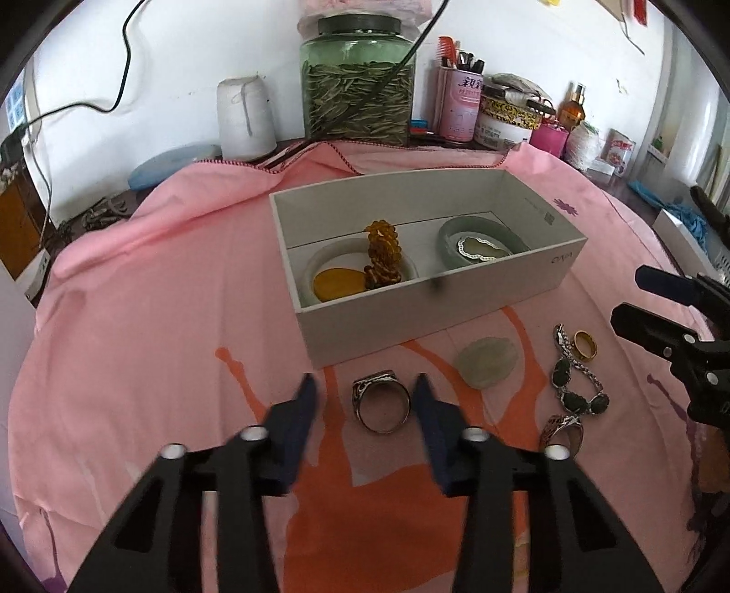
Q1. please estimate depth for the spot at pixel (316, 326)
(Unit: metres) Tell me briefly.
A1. From the lens, the spot at pixel (316, 326) is about 0.107 metres away.

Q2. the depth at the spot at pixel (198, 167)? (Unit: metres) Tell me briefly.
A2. The spot at pixel (198, 167) appears at a camera distance of 0.186 metres.

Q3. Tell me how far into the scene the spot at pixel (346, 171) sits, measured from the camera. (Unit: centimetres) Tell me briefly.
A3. The distance between the lens and the spot at pixel (346, 171) is 25.4 centimetres.

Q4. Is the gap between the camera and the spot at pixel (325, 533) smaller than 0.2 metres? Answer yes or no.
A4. Yes.

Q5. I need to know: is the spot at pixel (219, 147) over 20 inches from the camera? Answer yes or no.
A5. No.

